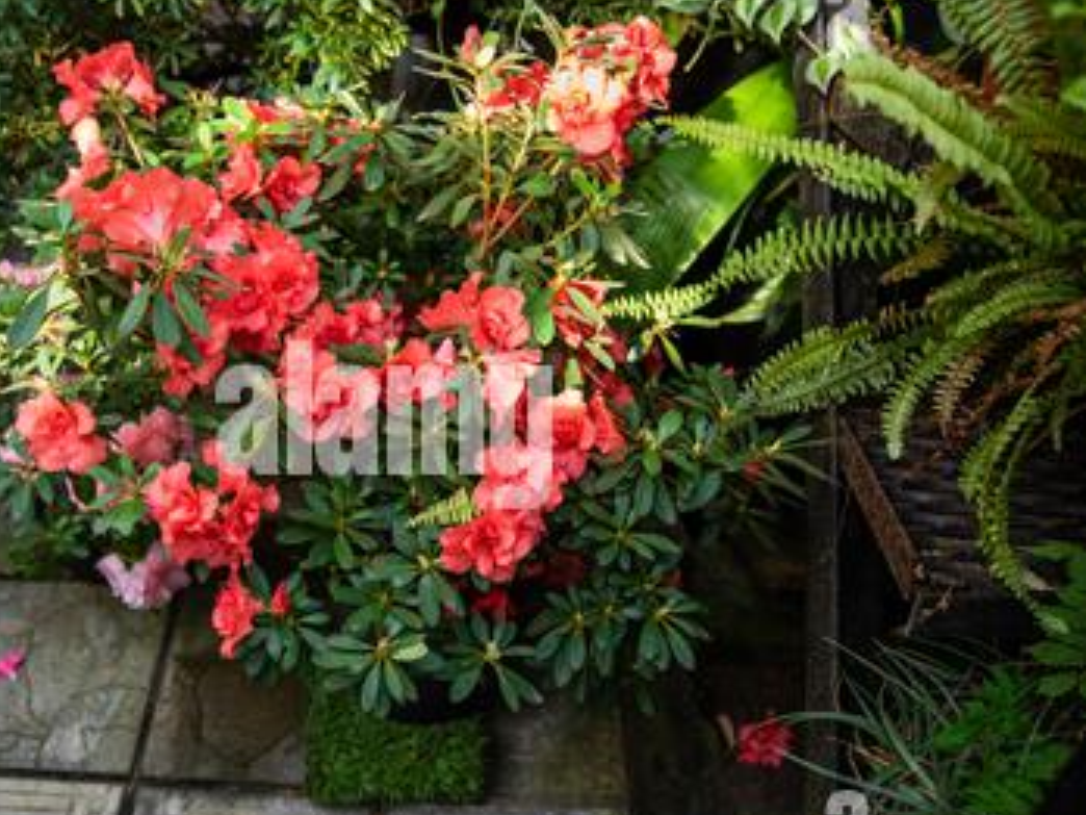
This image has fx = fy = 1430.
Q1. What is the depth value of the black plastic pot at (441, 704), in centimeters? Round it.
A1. 177

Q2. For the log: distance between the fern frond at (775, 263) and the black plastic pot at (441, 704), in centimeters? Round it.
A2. 68

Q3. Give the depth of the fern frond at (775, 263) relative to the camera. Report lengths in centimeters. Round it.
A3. 143

